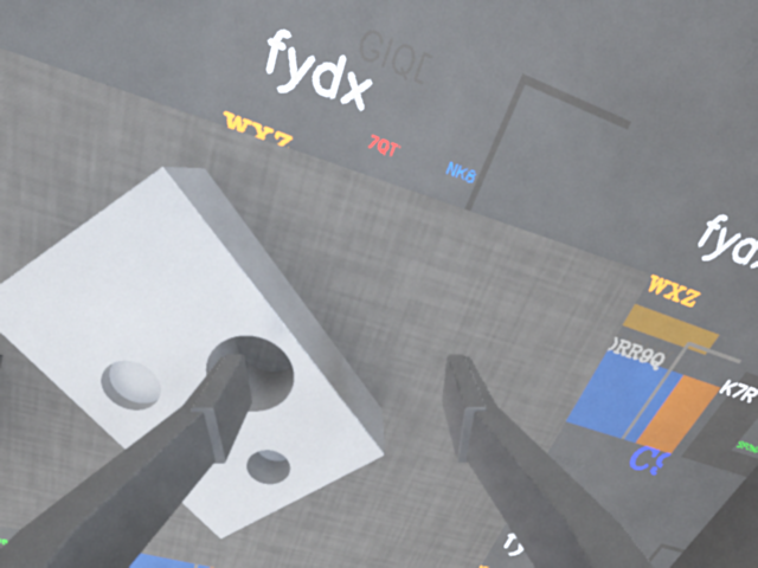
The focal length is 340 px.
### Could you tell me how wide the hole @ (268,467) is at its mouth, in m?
0.025

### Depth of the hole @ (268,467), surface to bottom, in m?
0.018

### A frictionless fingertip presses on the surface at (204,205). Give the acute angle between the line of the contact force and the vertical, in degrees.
90

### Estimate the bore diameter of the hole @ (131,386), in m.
0.031

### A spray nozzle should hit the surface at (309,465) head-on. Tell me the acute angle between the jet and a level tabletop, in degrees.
90

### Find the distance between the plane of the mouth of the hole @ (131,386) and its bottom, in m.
0.006

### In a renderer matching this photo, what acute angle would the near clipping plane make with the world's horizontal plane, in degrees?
18

